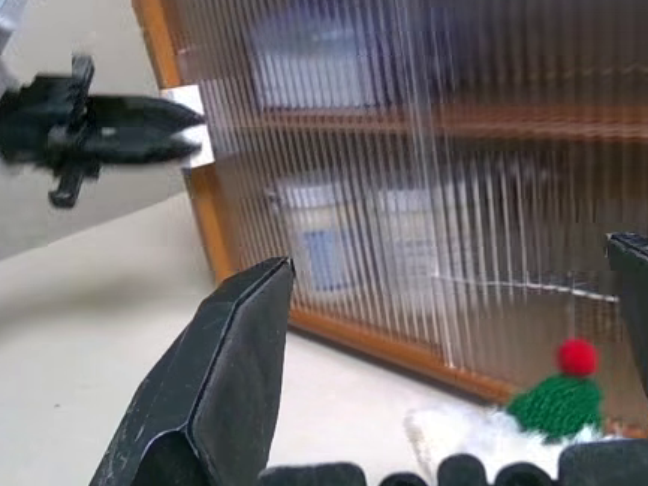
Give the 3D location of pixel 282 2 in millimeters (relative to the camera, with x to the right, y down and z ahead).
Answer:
(-23, -141, 343)

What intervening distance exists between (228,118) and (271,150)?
48 mm

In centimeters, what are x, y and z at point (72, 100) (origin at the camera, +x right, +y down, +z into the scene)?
(-15.5, -8.9, 37.8)

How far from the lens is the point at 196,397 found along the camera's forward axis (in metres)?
0.071

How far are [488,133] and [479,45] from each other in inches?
1.64

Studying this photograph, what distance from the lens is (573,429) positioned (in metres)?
0.166

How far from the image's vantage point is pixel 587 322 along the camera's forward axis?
274 mm

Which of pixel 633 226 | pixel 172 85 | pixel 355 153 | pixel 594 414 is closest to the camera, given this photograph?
pixel 594 414

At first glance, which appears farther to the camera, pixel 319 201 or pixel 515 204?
pixel 319 201

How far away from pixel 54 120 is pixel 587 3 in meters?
0.313

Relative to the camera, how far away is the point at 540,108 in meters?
0.254

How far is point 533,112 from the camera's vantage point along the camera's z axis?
0.845 ft

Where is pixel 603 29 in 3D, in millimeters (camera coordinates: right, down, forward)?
(114, -87, 225)

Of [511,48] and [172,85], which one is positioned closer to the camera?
[511,48]

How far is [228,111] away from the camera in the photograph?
422 mm

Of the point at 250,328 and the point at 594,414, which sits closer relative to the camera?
the point at 250,328

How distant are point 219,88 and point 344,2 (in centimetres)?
14.0

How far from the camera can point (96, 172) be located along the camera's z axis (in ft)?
1.345

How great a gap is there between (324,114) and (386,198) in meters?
0.064

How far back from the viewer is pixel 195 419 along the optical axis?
6.9cm

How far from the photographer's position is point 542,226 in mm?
274

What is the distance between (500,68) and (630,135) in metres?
0.066

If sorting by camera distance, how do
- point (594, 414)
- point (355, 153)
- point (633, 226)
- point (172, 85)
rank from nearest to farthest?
point (594, 414) → point (633, 226) → point (355, 153) → point (172, 85)
